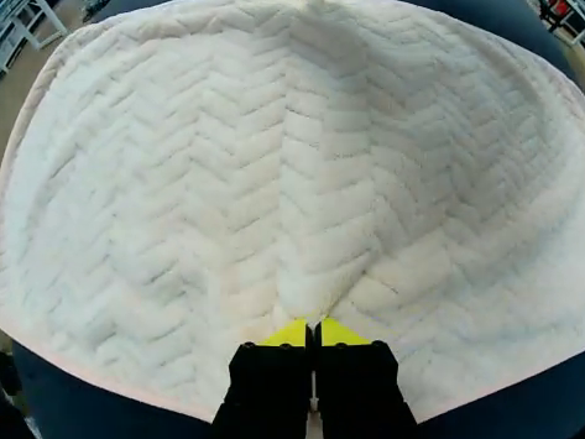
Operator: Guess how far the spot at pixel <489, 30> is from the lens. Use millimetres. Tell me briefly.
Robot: From where the picture was taken, the spot at pixel <489, 30> is about 160 millimetres away.
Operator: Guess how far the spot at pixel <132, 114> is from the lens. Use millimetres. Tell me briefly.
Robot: From where the picture was taken, the spot at pixel <132, 114> is about 136 millimetres away.
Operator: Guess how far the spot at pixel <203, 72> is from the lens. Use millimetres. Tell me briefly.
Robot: From where the picture was taken, the spot at pixel <203, 72> is about 140 millimetres away.
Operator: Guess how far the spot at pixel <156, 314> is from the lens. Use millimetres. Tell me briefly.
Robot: From where the picture was taken, the spot at pixel <156, 314> is about 117 millimetres away.
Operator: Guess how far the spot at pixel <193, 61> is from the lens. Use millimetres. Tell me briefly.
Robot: From where the picture was taken, the spot at pixel <193, 61> is about 142 millimetres away.
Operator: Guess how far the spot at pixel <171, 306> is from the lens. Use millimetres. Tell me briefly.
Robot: From where the picture was taken, the spot at pixel <171, 306> is about 118 millimetres away.
